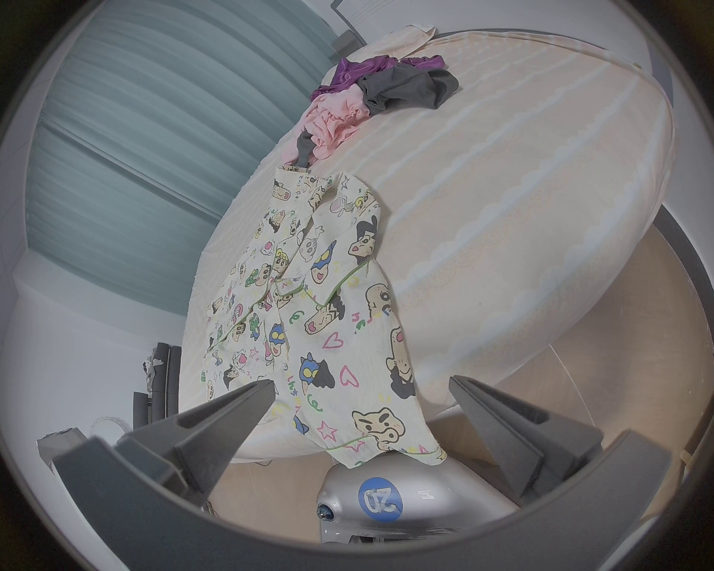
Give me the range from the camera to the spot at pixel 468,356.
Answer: Depth: 5.2 in.
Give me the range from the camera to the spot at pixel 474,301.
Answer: Depth: 5.4 in.
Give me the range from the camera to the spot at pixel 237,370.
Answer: Depth: 11.9 in.
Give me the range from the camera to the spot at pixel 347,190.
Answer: Depth: 10.9 in.
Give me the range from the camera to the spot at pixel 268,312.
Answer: Depth: 12.2 in.
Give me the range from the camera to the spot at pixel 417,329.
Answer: Depth: 6.3 in.
